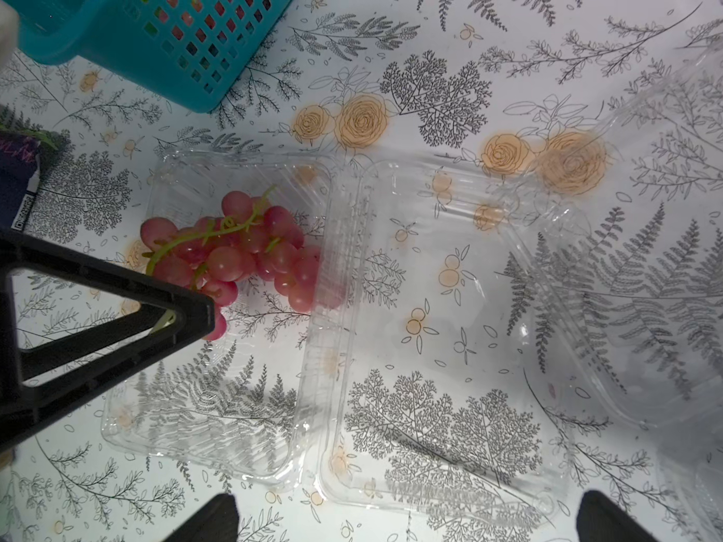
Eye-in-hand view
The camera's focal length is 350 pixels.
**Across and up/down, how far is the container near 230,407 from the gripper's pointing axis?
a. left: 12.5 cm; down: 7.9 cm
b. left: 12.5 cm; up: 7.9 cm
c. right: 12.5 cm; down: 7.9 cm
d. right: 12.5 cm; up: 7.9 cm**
a

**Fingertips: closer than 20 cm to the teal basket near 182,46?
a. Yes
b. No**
b

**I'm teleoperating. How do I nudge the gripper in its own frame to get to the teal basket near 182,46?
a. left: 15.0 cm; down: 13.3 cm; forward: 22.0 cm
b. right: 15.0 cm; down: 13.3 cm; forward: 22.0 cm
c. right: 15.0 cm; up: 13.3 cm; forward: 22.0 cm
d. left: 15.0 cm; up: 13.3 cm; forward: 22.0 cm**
d

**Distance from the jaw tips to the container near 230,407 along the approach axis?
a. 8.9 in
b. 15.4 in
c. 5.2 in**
c

